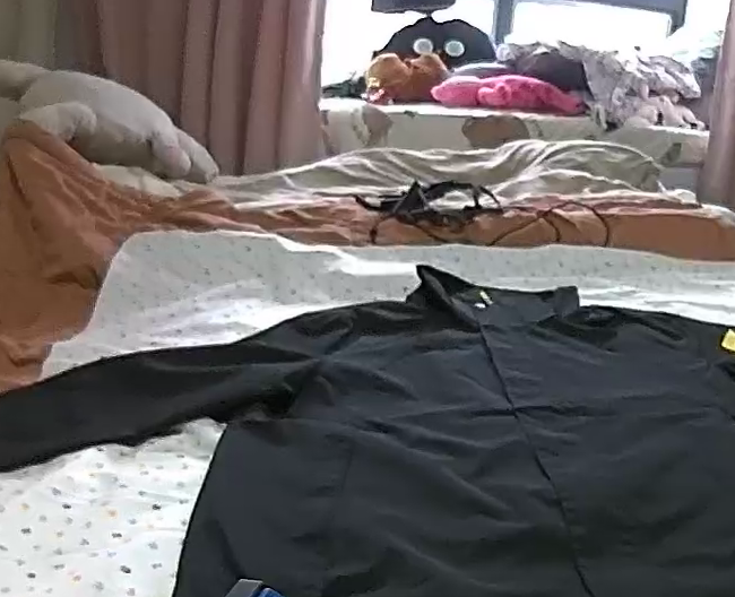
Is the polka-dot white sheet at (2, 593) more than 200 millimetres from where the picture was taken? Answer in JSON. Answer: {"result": true}
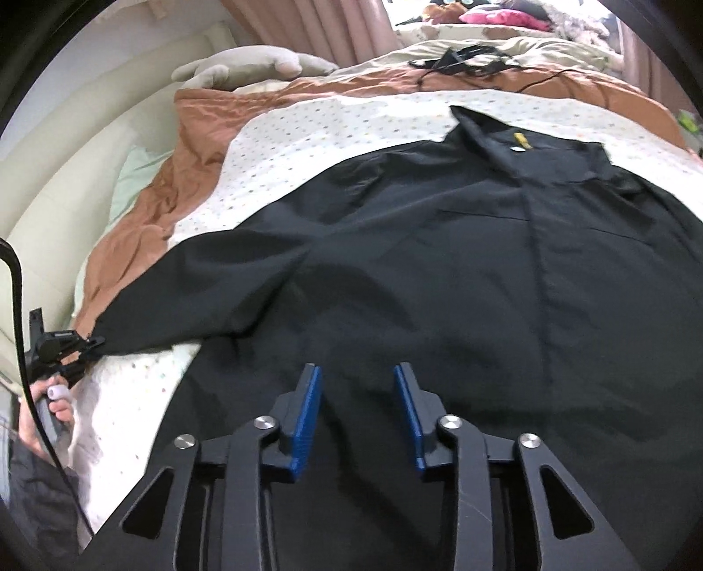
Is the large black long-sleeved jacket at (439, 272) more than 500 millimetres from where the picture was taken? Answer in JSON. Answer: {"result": false}
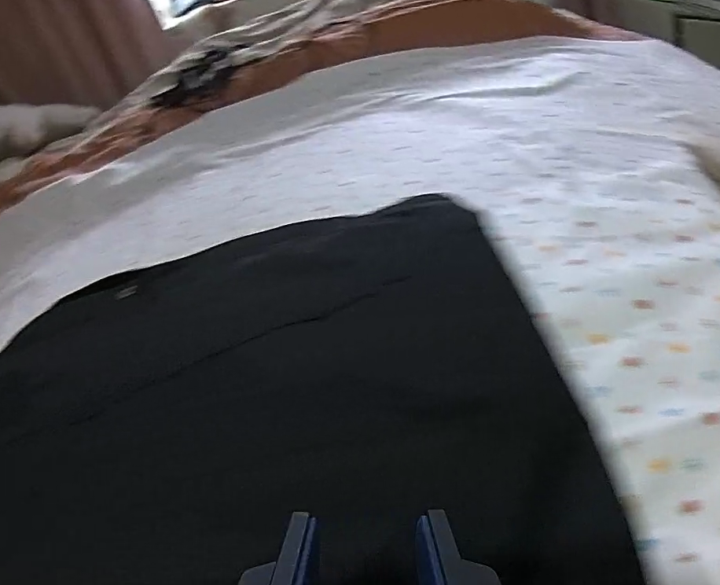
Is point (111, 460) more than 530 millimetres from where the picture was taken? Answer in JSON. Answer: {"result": false}
